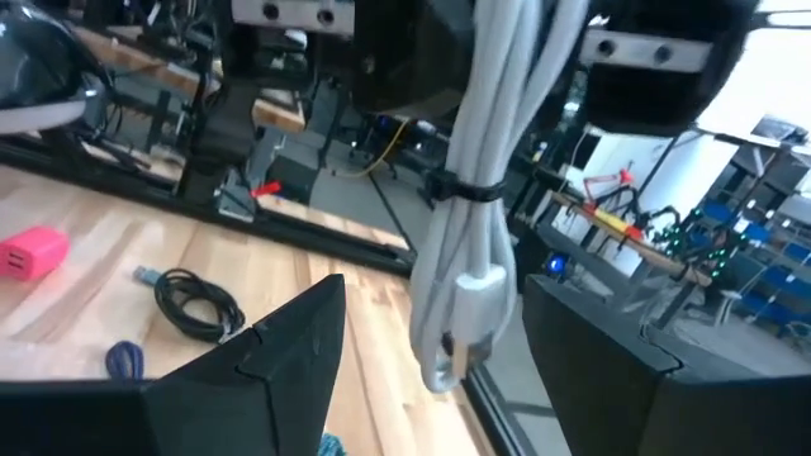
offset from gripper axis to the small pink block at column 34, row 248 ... left: 33 cm; down: 9 cm
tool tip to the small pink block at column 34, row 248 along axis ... 23 cm
